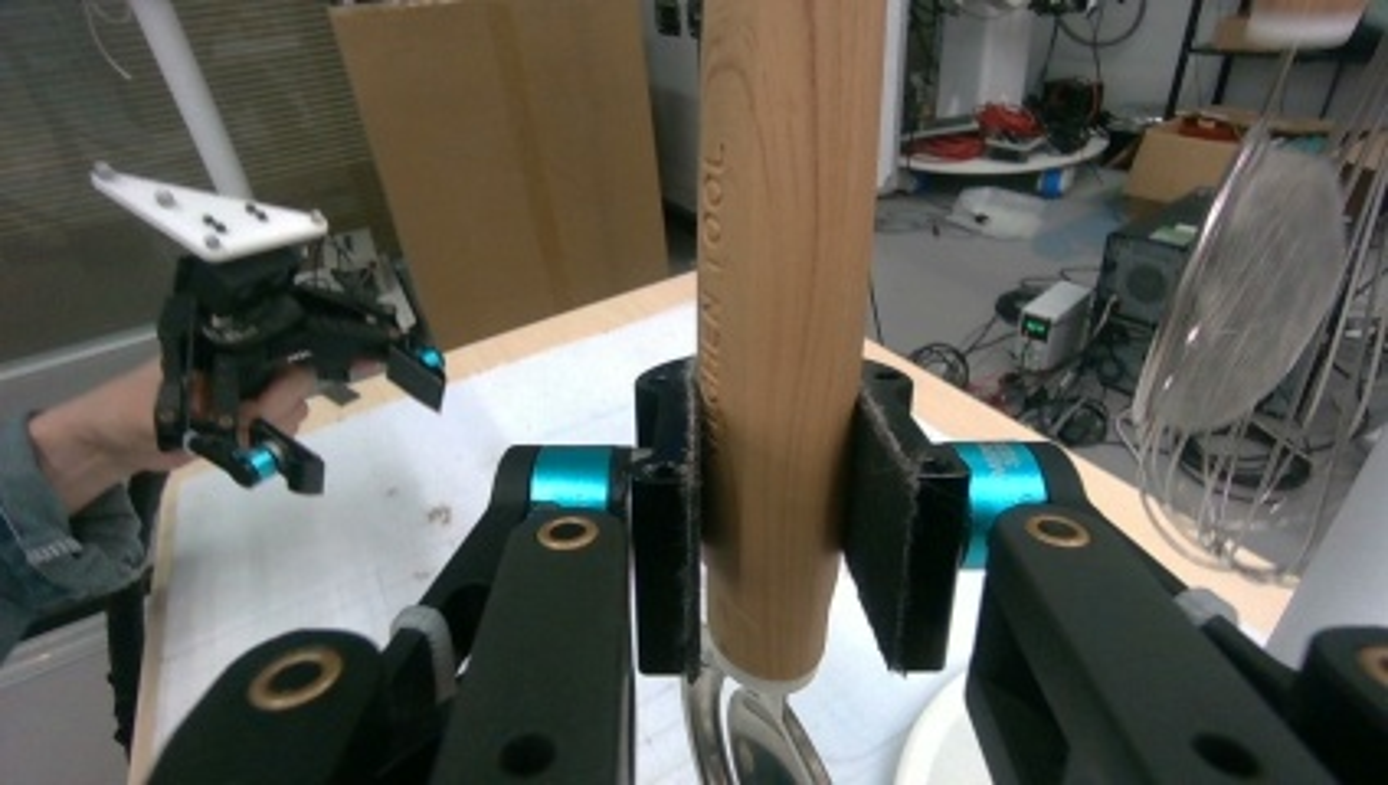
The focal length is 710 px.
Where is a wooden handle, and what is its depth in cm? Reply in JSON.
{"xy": [793, 50], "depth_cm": 7.7}
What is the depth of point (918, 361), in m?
1.64
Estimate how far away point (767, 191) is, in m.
0.08
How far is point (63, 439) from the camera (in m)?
0.39
